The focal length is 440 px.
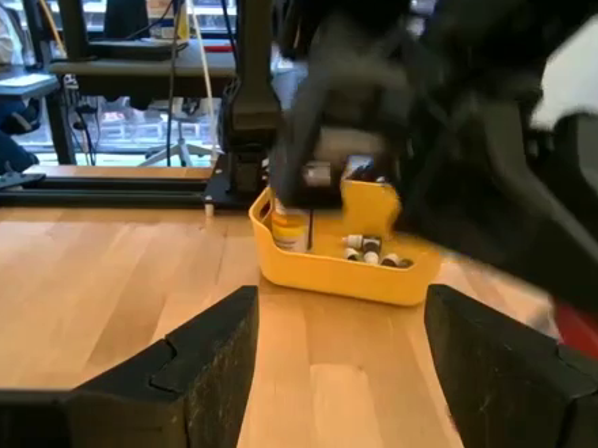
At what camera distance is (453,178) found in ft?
0.53

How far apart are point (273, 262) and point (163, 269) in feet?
0.44

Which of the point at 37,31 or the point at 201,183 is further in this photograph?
the point at 37,31

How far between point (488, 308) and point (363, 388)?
0.29 meters

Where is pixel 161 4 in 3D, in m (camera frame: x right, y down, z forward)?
(-0.375, -0.595, 1.187)

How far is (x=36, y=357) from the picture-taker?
1.204 ft

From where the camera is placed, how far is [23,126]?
1955mm

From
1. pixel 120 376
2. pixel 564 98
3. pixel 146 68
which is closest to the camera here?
pixel 120 376

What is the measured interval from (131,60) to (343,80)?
3.047 ft

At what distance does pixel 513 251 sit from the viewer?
15.6 centimetres

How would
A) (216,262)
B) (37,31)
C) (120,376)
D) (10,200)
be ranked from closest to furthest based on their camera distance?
(120,376) < (216,262) < (10,200) < (37,31)

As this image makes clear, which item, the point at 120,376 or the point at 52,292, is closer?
the point at 120,376

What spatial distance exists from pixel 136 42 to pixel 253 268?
736 millimetres

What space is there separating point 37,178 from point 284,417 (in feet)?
1.85

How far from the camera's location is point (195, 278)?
48.4cm

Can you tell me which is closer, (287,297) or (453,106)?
(453,106)

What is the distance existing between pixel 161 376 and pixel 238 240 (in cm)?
50.5

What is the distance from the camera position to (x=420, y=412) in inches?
13.37

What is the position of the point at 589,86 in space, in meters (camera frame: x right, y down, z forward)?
(1.931, -0.919, 2.955)

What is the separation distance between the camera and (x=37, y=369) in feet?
1.16

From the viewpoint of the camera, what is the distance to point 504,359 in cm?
7.1

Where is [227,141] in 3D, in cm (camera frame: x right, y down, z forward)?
(-9.5, -10.9, 58.7)

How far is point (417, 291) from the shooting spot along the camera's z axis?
1.430 ft
